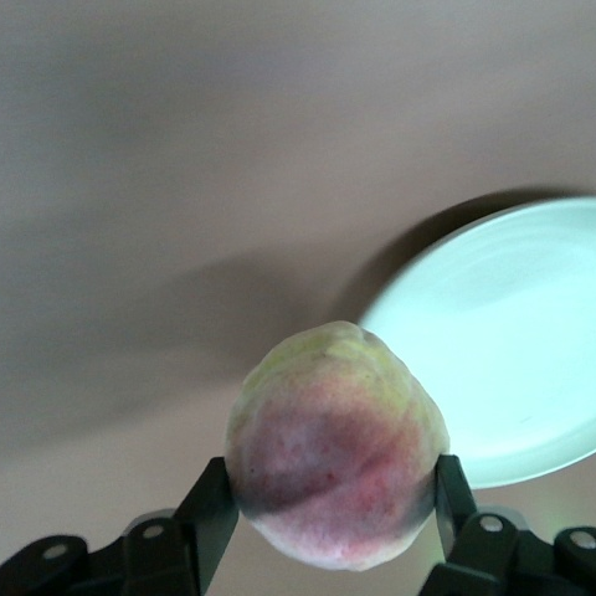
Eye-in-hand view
In this image, is the pink-and-yellow-green fruit narrower than 20 centimeters? -> yep
What depth does the camera see the pink-and-yellow-green fruit at? Reply in plain English. -> Approximately 12.6 centimeters.
